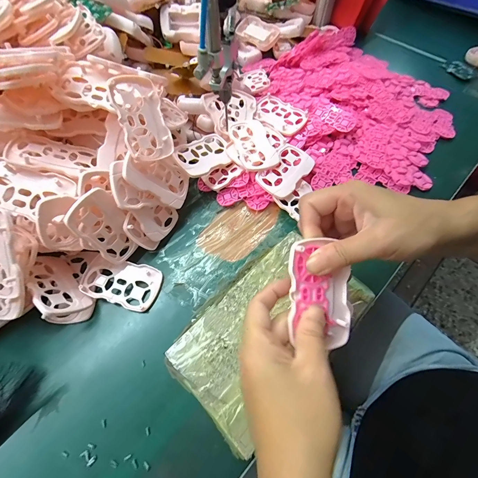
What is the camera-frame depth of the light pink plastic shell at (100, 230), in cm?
29.5
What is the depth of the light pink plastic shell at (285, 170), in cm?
36.8
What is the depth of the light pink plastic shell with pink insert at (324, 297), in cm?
20.8
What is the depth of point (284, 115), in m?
0.41
